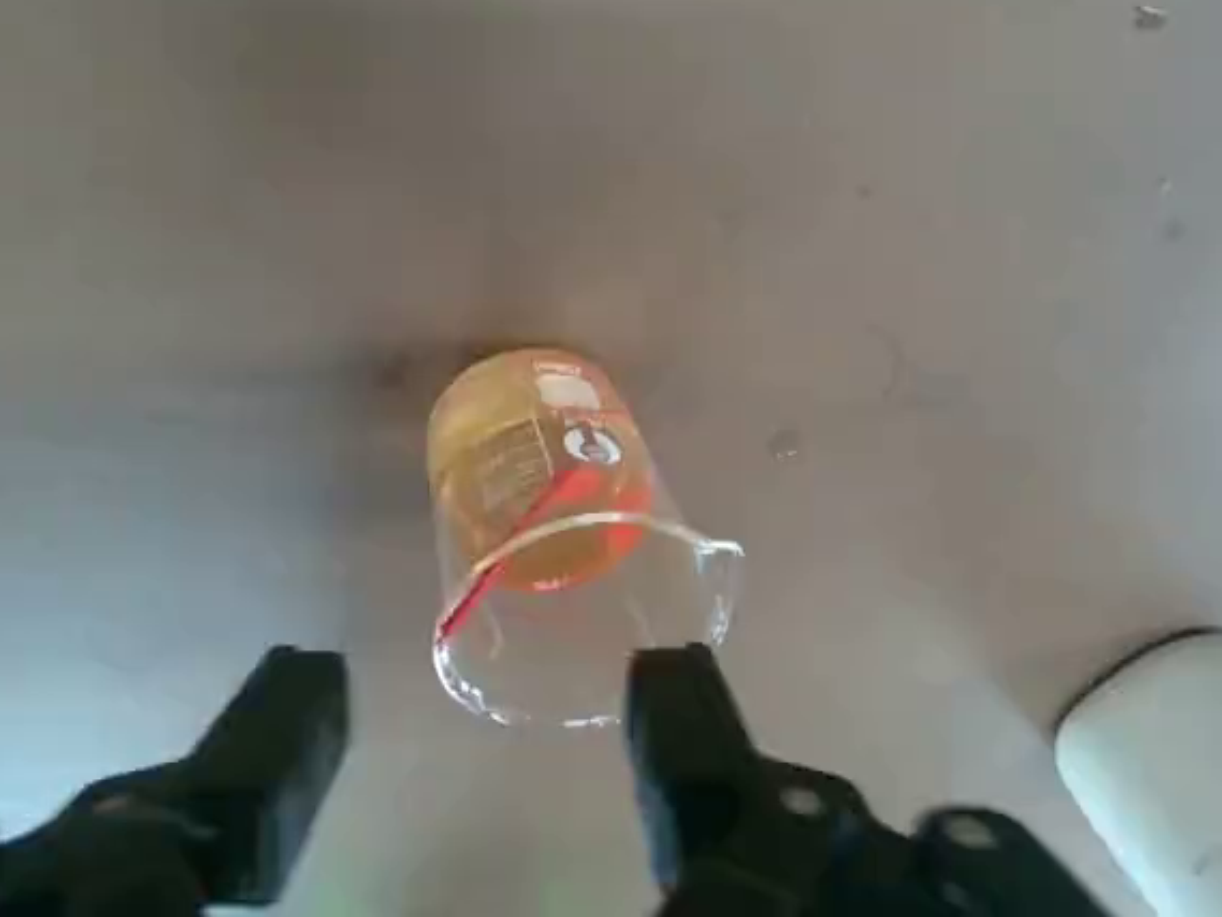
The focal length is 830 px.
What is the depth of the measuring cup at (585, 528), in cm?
24.9
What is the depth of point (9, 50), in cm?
20.5
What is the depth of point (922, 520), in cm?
35.0
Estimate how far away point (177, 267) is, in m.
0.241
